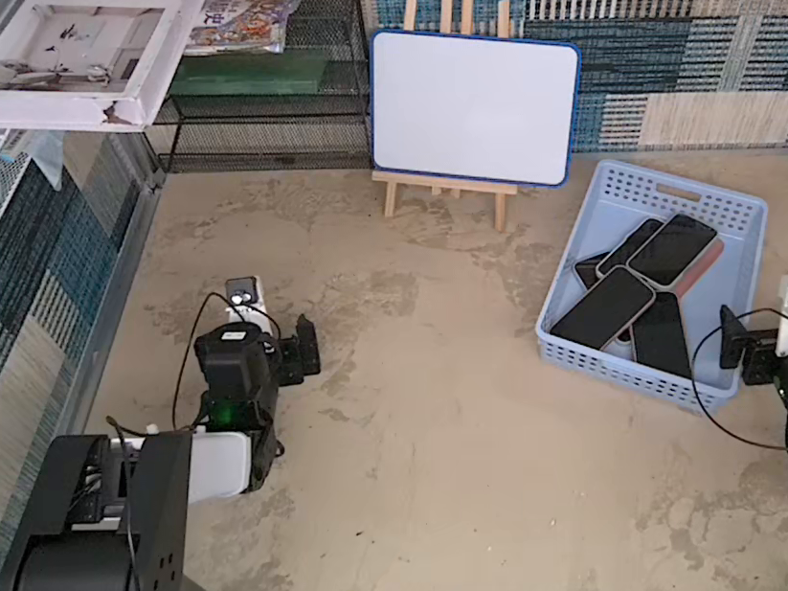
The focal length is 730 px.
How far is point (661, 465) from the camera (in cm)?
89.8
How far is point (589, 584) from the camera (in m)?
0.817
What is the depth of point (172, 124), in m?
1.178
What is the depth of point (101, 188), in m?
1.122
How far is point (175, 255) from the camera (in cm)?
111.6
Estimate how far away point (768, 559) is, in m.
0.830
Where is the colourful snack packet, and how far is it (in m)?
(252, 19), 0.858 m
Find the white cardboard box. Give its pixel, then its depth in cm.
(98, 39), 76.6 cm
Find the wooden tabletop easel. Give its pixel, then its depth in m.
(500, 193), 1.090 m
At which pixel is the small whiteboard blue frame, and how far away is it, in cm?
(498, 91), 139.2 cm
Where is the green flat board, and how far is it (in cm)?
(291, 72), 108.6 cm
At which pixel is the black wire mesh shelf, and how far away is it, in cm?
(303, 107), 117.0 cm
